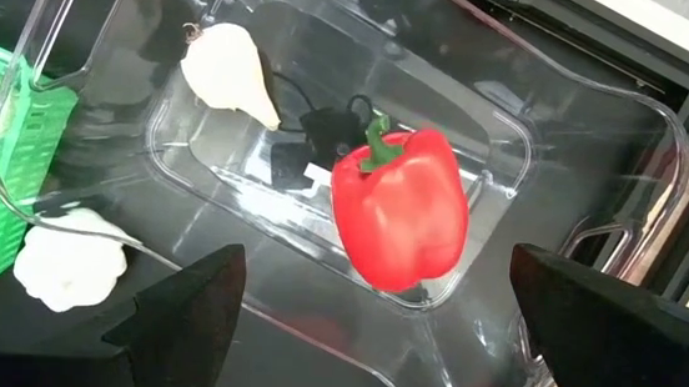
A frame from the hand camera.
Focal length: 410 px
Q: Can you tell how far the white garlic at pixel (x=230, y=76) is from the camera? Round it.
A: about 9 in
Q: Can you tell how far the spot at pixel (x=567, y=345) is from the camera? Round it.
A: about 3 in
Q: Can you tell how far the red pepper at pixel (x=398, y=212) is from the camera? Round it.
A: about 8 in
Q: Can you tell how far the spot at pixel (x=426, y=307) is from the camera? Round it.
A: about 11 in
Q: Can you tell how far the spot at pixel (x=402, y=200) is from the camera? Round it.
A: about 8 in
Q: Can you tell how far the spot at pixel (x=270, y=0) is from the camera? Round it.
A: about 10 in
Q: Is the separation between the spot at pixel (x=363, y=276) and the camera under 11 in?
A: yes
